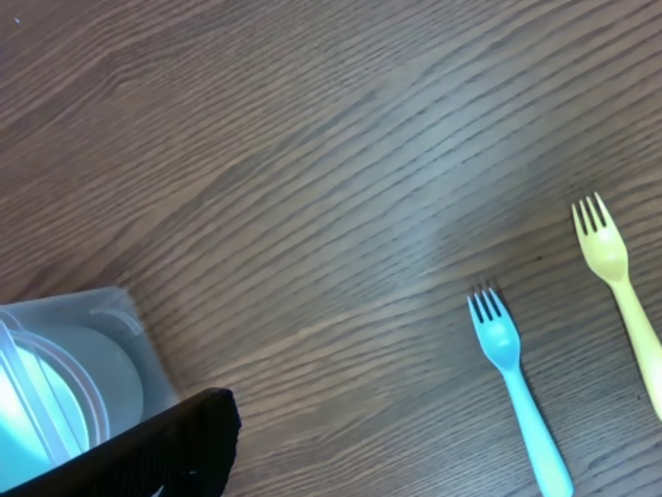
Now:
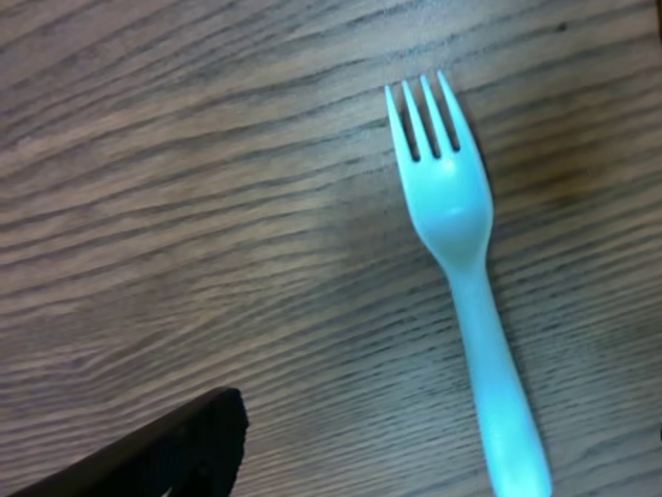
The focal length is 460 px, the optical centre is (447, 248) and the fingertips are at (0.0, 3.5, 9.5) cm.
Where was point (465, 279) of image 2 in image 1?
[511, 375]
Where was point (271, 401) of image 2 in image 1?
[415, 451]
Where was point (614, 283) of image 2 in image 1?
[585, 368]
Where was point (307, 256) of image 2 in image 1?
[431, 371]
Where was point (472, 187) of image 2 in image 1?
[509, 331]
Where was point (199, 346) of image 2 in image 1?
[378, 423]
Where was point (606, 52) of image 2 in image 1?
[561, 266]
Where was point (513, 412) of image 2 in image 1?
[545, 445]
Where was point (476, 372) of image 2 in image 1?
[522, 423]
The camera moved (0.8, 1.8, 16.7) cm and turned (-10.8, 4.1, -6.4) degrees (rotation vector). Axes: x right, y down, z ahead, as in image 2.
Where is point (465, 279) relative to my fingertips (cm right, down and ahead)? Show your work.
Match in image 1: (511, 375)
Lens distortion: small
With the camera's turn undone = (511, 375) rotated by (10.8, -4.1, 6.4) degrees = (467, 289)
Disparity in y = 289 - 279 = 10 px
Pixels from centre = 289 - 248 = 41 px
Depth = (focal length * move down - pixels from centre * move ahead) / disparity = (460 * 1.8 - 41 * 16.7) / 10 = (828 - 684.7) / 10 = 143.3 / 10 = 14.3 cm
Right of the camera = (x - centre x) * depth / focal length = (465 - 447) * 14.3 / 460 = 0.6 cm
Down from the camera = (y - centre y) * depth / focal length = (279 - 248) * 14.3 / 460 = 1.0 cm
From the fingertips = (right, down, depth) - fingertips = (0.6, 1.0, 14.3) - (0.0, 3.5, 9.5) = (0.6, -2.5, 4.8) cm
Between the fingers? no
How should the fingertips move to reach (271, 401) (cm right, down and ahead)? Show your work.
Match in image 1: (415, 451)
Lens distortion: small
With the camera's turn undone = (415, 451) rotated by (10.8, -4.1, 6.4) degrees = (368, 349)
Disparity in x = 368 - 271 = 97 px
Pixels from centre = 368 - 447 = -79 px
Depth = (focal length * move right - pixels from centre * move ahead) / disparity = (460 * 0.8 - (-79) * 16.7) / 97 = (368 - (-1319.3)) / 97 = 1687.3 / 97 = 17.4 cm
Right of the camera = (x - centre x) * depth / focal length = (271 - 447) * 17.4 / 460 = -6.7 cm
Down from the camera = (y - centre y) * depth / focal length = (401 - 248) * 17.4 / 460 = 5.8 cm
From the fingertips = (right, down, depth) - fingertips = (-6.7, 5.8, 17.4) - (0.0, 3.5, 9.5) = (-6.7, 2.3, 7.9) cm
Between the fingers? no
